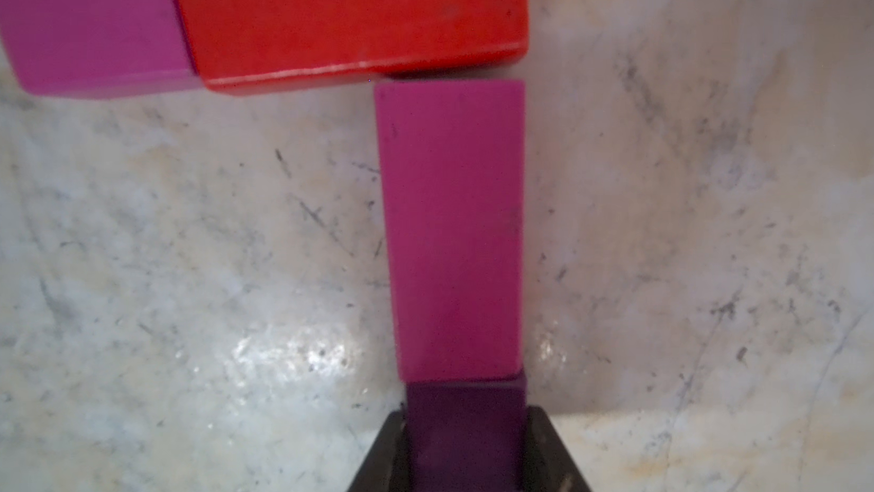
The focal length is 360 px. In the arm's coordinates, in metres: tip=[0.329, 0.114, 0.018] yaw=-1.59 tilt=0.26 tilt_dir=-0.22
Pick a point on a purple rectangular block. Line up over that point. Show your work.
Purple rectangular block: pixel (465, 452)
Where the gripper would land: (462, 441)
Offset right in the image: about 0.000 m
Offset up in the image: about 0.002 m
Image right, in the arm's axes = (cos(yaw), sin(yaw)) = (cos(-1.59), sin(-1.59)) = (-0.019, -1.000)
Image up, in the arm's axes = (-sin(yaw), cos(yaw)) = (1.000, -0.019)
Move = offset right * image right + offset up * image up = 0.000 * (-0.019, -1.000) + 0.002 * (1.000, -0.019) = (0.002, 0.000) m
Target = tip + move = (0.329, 0.114) + (0.002, 0.000) = (0.331, 0.114) m
Length of the move = sqrt(0.002^2 + 0.000^2) = 0.002 m
Lined up to begin with (within 0.02 m)? 0.002 < 0.02, so yes
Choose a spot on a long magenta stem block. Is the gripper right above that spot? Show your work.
Long magenta stem block: pixel (452, 231)
Where the gripper would land: (462, 441)
Offset right in the image: about -0.004 m
Offset up in the image: about 0.055 m
Image right, in the arm's axes = (cos(yaw), sin(yaw)) = (cos(-1.59), sin(-1.59)) = (-0.019, -1.000)
Image up, in the arm's axes = (-sin(yaw), cos(yaw)) = (1.000, -0.019)
Move = offset right * image right + offset up * image up = -0.004 * (-0.019, -1.000) + 0.055 * (1.000, -0.019) = (0.055, 0.003) m
Target = tip + move = (0.329, 0.114) + (0.055, 0.003) = (0.384, 0.117) m
Length of the move = sqrt(0.055^2 + 0.003^2) = 0.055 m
Lined up (within 0.02 m)? 0.055 >= 0.02, so no
